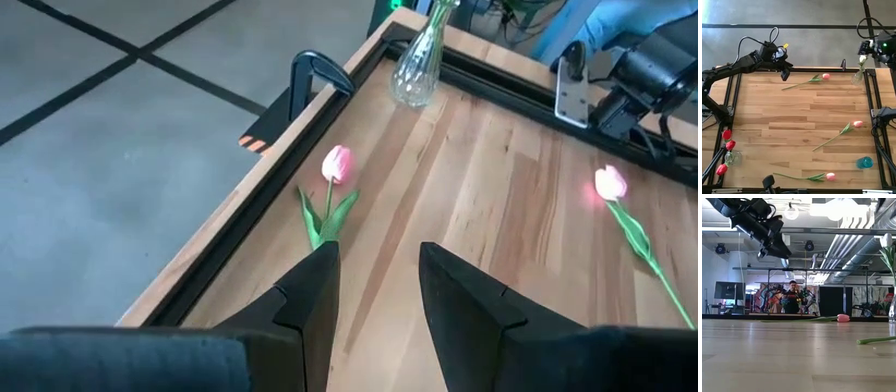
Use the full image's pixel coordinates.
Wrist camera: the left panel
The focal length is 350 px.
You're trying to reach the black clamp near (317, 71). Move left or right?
left
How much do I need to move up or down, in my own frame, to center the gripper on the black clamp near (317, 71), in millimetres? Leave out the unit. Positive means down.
-55
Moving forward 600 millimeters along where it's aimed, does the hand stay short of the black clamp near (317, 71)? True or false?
false
